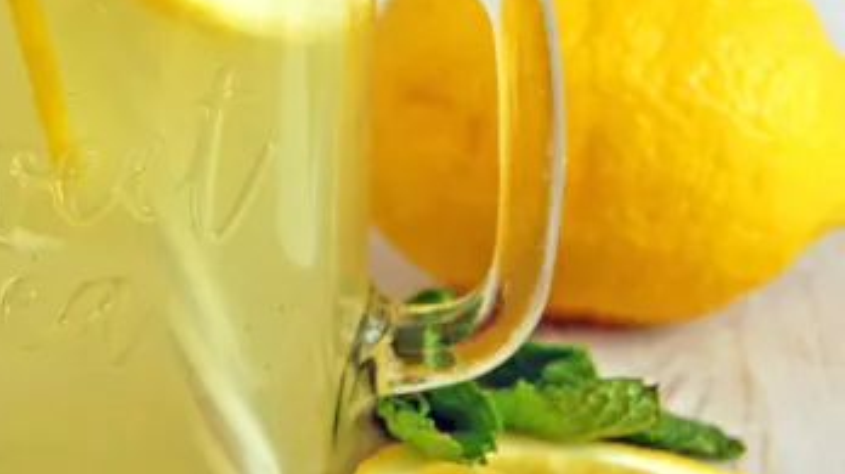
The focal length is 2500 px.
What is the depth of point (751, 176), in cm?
46.5
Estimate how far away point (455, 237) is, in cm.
48.0
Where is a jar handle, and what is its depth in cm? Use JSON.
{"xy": [518, 139], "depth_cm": 40.4}
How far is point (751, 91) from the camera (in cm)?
46.7
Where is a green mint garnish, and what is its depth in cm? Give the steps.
Position in the image: (537, 407)
Endpoints: (382, 402), (741, 446)
Span in pixels = sqrt((741 - 382)**2 + (446 - 402)**2) = 362 px
Physical span ~ 6.1 cm
Distance from the camera = focal length * physical span / span in pixels = 2500 * 6.1 / 362 = 42.1 cm
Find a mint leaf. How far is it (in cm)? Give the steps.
Position in the image: (579, 409)
Endpoints: (498, 409), (659, 409)
Span in pixels = 659 - 498 = 161 px
Physical span ~ 2.7 cm
Distance from the camera = focal length * physical span / span in pixels = 2500 * 2.7 / 161 = 41.9 cm
